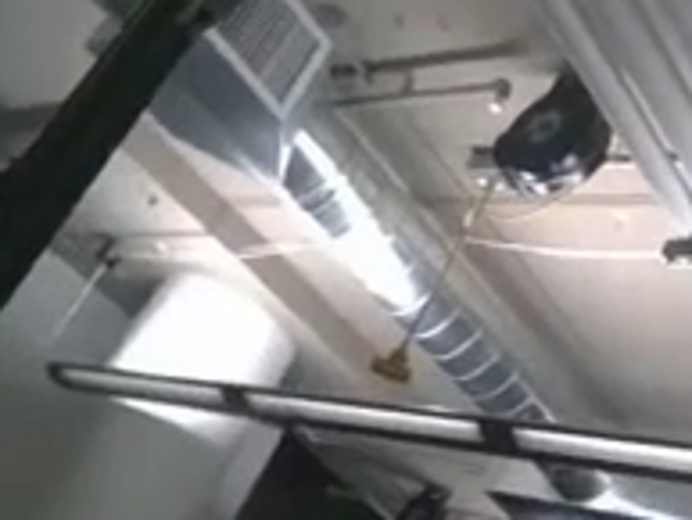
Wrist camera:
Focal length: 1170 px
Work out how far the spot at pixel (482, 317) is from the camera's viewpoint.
4.55m

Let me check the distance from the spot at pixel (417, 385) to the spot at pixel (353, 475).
1.23m

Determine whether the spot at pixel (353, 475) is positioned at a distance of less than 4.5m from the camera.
nope

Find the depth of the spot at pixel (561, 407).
4.78m

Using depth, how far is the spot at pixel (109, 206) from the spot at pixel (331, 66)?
1.74m

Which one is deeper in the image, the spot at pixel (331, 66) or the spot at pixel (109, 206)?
the spot at pixel (109, 206)

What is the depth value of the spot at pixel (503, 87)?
3.76m

